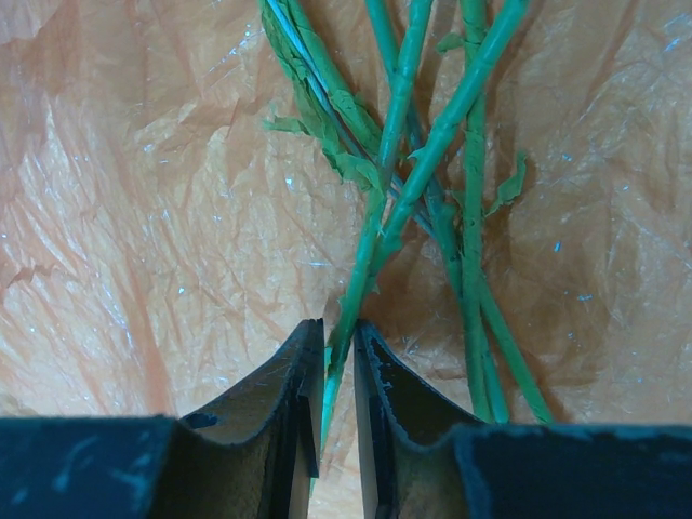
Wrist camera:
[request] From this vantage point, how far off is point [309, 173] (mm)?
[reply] roughly 137mm
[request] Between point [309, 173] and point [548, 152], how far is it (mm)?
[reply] roughly 65mm
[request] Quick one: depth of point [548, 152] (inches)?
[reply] roughly 4.1in
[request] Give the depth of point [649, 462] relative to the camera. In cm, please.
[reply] roughly 3.2cm
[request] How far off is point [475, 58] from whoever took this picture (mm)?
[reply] roughly 99mm
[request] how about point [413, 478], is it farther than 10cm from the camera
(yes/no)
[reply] no
